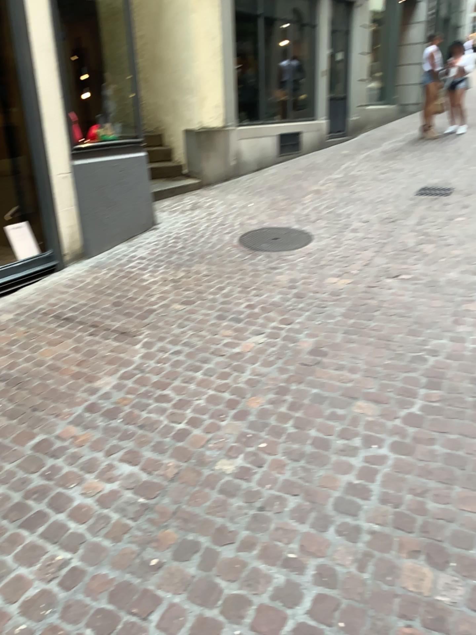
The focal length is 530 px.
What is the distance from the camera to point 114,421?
2592mm

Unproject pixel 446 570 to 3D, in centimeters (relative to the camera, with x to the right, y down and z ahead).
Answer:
(68, 84, 171)

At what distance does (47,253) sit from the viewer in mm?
4609

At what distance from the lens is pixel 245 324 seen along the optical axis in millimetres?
3455

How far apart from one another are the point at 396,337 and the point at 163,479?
5.46ft

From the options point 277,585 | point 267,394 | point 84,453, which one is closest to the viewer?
point 277,585

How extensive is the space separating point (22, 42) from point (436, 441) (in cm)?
413

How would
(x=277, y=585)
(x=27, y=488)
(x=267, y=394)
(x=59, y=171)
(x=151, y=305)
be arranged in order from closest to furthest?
(x=277, y=585)
(x=27, y=488)
(x=267, y=394)
(x=151, y=305)
(x=59, y=171)

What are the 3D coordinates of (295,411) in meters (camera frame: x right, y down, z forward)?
(0.28, 0.49, 2.57)

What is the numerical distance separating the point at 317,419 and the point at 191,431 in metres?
0.60

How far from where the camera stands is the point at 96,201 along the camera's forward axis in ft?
15.9

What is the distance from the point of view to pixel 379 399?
2.59 meters

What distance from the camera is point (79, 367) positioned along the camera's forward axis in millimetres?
3086

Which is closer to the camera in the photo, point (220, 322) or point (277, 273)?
point (220, 322)

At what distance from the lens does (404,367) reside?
2.83 metres

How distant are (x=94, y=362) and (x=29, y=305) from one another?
3.80 ft

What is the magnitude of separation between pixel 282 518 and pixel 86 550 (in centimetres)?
72

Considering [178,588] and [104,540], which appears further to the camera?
[104,540]

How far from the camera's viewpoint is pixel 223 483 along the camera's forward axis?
85.0 inches

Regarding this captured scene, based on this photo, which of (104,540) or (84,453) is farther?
(84,453)

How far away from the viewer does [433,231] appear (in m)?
4.91

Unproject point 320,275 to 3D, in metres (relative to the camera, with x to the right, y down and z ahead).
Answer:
(0.66, -0.28, 4.16)

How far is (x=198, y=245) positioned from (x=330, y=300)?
1697 mm
